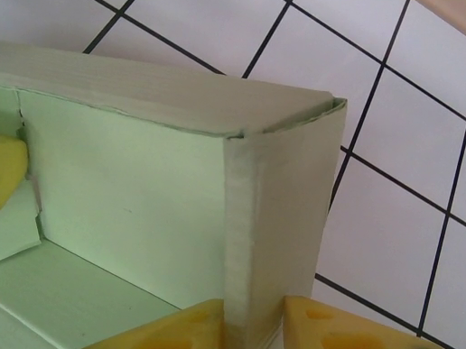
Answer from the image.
Laterally, the paper box at (121, 208) lies away from the gripper tips by 2.2 in left.
Moving straight along its axis, the tool tip reaches the level of the paper box at (121, 208) after 2.4 in.
